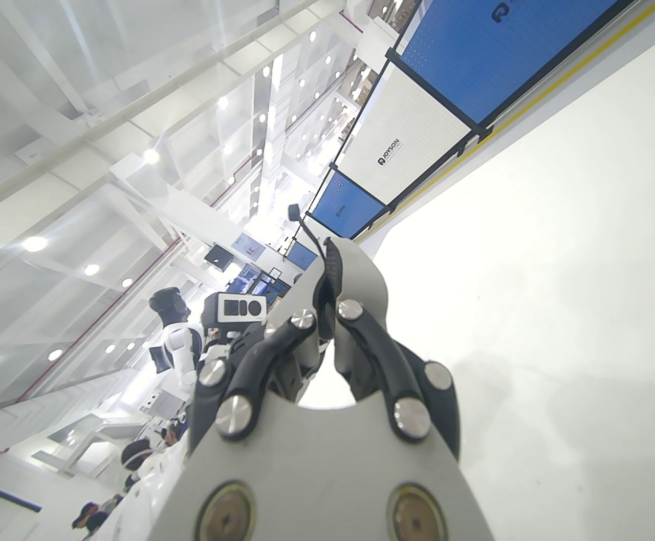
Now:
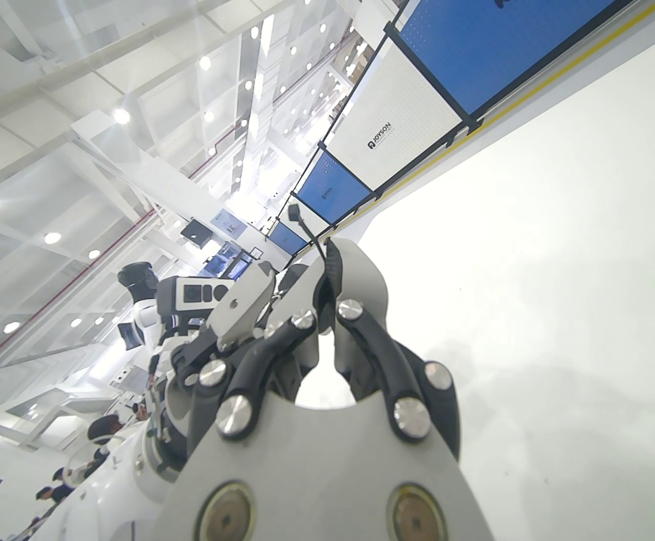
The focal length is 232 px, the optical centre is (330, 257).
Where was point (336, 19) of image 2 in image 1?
[340, 51]
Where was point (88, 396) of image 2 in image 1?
[120, 421]
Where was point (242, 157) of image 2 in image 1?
[258, 183]
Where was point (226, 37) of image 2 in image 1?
[241, 79]
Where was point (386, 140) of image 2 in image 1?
[396, 155]
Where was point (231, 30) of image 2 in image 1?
[245, 72]
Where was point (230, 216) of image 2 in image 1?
[249, 240]
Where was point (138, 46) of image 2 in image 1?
[166, 95]
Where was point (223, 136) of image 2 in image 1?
[241, 165]
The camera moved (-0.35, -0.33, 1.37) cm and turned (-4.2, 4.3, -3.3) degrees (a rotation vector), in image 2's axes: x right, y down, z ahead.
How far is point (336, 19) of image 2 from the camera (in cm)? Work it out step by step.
Same point in image 1: (340, 51)
Lens distortion: small
With the camera's turn undone = (340, 51) rotated by (4.2, -4.3, 3.3) degrees = (336, 19)
Disparity in x = 336 - 336 = 0 px, too small to triangulate
Depth ≈ 732.5 cm
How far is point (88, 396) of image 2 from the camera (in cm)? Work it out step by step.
Same point in image 1: (120, 421)
Lens distortion: too large to triangulate
Depth ≈ 642.5 cm
